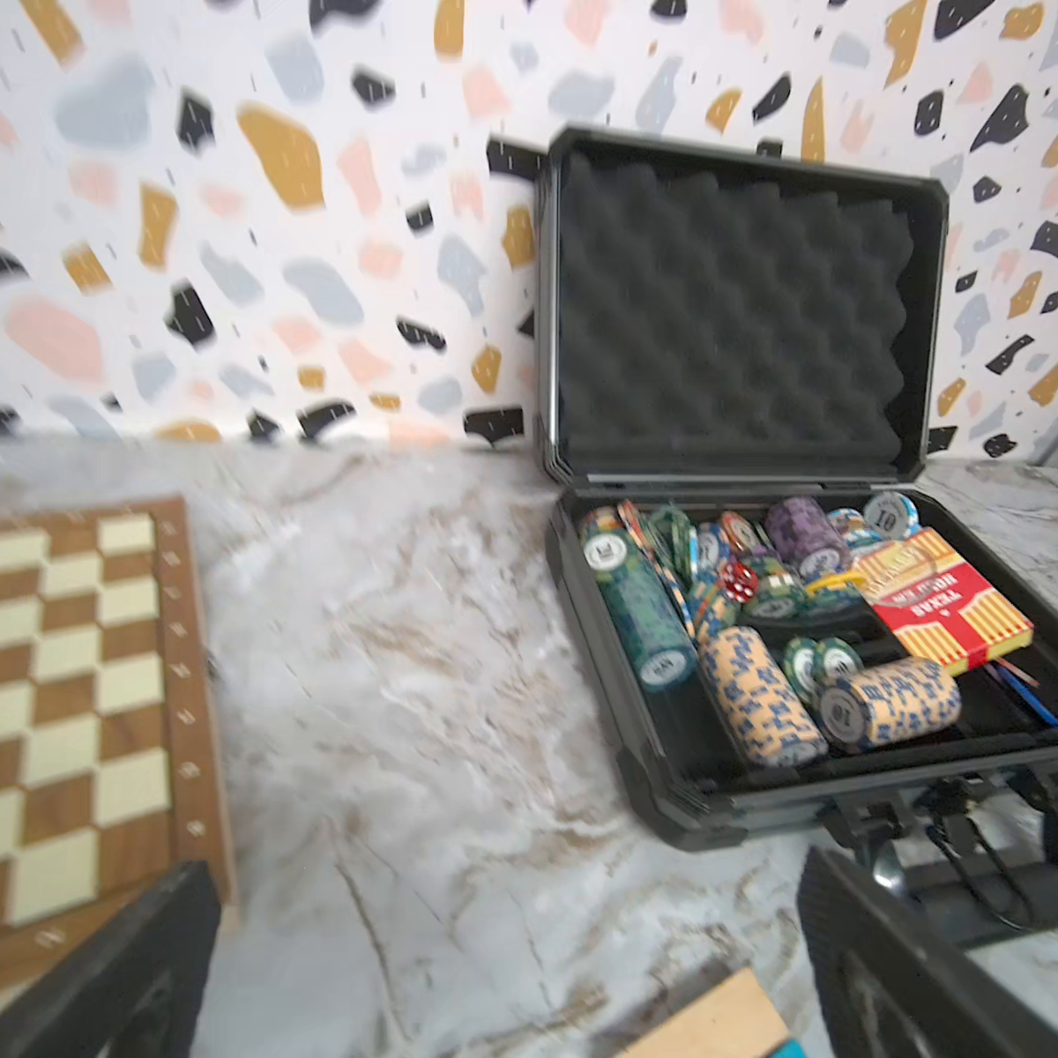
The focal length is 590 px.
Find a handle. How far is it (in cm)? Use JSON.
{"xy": [986, 901], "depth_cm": 27.2}
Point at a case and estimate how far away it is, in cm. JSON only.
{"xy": [739, 295], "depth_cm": 43.9}
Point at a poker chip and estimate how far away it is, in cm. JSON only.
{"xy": [891, 512], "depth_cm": 43.3}
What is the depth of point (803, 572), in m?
0.40
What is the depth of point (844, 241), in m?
0.46
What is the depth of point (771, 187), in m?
0.43
